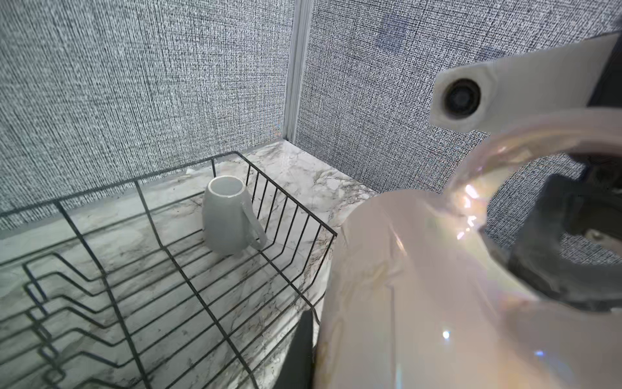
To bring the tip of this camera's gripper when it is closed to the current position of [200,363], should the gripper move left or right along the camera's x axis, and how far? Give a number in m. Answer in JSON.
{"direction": "left", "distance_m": 0.148}

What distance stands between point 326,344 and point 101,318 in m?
0.37

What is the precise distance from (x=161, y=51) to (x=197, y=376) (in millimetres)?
525

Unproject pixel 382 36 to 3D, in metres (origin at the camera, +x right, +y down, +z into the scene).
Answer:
(0.157, -0.385, 0.547)

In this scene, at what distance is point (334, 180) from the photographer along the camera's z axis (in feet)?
2.12

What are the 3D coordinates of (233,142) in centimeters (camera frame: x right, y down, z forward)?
(-26.3, -16.2, 65.6)

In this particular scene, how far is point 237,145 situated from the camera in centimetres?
67.4

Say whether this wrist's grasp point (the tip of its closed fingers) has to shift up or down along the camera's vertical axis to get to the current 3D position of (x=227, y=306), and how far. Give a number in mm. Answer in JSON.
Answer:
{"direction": "down", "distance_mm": 98}

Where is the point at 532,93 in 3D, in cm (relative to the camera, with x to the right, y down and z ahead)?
(10.8, -5.1, 11.0)

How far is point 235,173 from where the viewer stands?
22.32 inches

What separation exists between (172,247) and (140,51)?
13.57 inches

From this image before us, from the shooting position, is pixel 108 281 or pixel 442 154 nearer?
pixel 108 281

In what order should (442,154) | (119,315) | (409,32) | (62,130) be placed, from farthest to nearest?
(442,154) > (409,32) > (62,130) > (119,315)

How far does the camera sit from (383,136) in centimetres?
64.4

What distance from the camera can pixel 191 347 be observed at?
27.7 cm

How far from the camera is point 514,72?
0.11 meters

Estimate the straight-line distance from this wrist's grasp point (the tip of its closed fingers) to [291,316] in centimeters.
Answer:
26.8

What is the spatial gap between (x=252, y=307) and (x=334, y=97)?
595 mm

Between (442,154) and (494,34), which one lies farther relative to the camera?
(442,154)

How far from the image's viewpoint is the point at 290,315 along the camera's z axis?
1.090ft

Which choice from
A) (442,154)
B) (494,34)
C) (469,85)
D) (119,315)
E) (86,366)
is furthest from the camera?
(442,154)

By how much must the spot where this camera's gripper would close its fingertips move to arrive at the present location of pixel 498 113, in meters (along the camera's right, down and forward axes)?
(0.102, -0.097, 0.029)

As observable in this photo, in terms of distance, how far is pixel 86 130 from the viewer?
0.39 meters

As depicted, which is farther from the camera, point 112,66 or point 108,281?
point 112,66

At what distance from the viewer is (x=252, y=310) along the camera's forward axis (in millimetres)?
326

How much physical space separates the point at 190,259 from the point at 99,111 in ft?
1.01

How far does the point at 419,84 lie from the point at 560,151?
56.5cm
